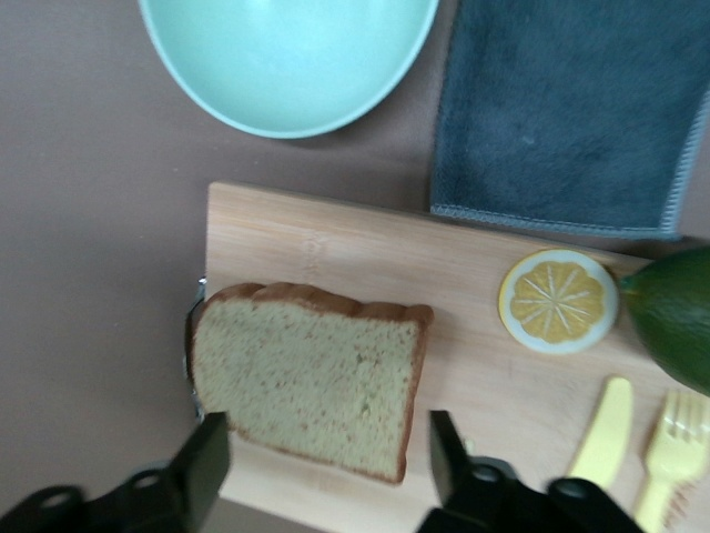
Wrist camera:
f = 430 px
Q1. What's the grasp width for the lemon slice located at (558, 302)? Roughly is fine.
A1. roughly 60 millimetres

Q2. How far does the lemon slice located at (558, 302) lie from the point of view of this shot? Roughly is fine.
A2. It's about 225 millimetres away.

